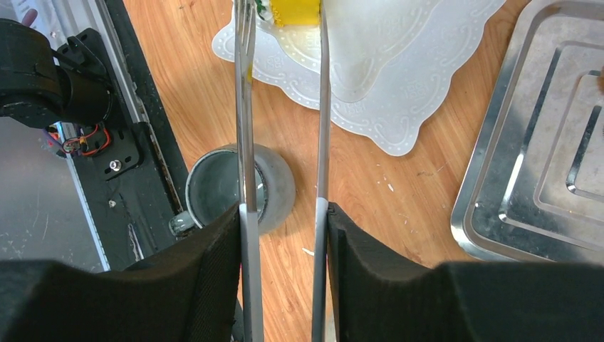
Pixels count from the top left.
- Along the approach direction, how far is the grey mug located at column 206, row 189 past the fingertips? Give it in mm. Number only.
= 102
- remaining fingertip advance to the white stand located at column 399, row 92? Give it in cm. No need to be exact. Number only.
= 18
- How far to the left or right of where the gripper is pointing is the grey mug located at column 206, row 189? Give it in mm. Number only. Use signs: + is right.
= -87
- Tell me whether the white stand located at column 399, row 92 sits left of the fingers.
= no
